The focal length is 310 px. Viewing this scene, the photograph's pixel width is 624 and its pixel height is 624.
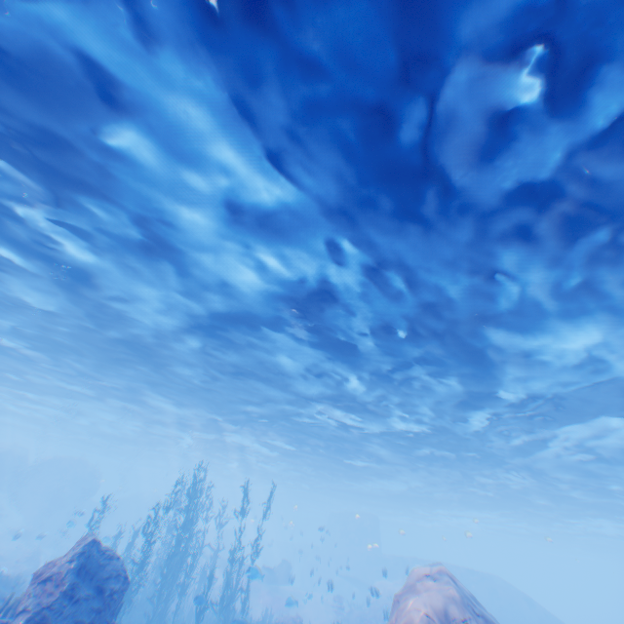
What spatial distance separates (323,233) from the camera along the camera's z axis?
912 cm

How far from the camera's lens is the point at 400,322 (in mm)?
11836

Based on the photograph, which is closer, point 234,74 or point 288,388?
point 234,74

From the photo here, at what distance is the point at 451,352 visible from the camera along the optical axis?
1287 centimetres

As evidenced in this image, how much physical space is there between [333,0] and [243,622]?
69.1 ft

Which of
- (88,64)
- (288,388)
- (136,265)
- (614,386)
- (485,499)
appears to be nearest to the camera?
(88,64)

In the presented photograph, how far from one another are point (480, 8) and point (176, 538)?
22207mm

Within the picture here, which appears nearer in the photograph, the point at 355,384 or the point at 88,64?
the point at 88,64

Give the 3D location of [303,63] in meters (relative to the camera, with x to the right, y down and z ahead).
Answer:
(-0.16, -4.77, 6.00)

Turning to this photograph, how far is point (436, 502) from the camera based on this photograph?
40.3 metres

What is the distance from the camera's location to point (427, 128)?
652 cm

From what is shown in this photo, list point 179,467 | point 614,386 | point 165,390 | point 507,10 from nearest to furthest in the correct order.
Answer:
1. point 507,10
2. point 614,386
3. point 165,390
4. point 179,467

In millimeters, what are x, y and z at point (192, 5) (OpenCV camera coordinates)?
(-2138, -5490, 5586)

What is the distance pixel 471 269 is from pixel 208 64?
27.4 feet

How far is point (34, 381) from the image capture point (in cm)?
2627

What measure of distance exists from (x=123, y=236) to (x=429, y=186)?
9.74 m

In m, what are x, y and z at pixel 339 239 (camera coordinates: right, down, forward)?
(0.82, -2.14, 9.20)

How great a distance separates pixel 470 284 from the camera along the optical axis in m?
9.75

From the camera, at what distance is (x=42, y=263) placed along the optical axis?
1261 cm

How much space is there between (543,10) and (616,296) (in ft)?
26.5

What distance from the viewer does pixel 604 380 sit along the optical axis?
41.7 feet

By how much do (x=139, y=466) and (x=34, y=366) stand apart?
48.5 m

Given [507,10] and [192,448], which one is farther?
[192,448]
